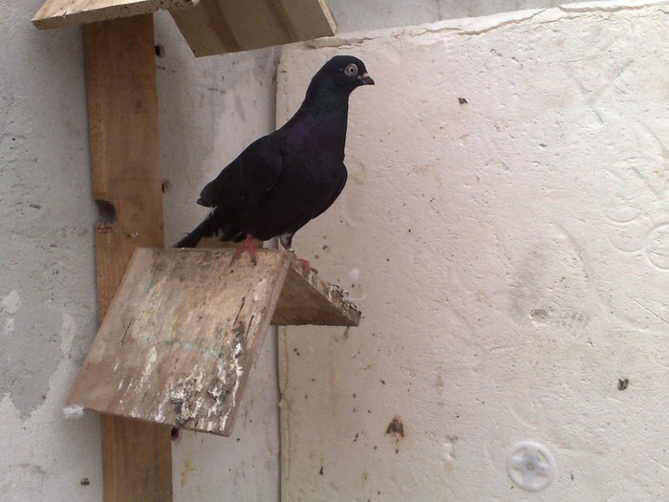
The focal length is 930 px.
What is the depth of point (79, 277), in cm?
95.8
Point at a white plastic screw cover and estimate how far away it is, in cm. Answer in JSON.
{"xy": [530, 466], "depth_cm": 110.1}
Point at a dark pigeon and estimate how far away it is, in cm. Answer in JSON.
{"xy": [285, 168], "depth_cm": 100.3}
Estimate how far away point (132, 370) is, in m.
0.921
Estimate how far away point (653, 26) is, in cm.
105.6
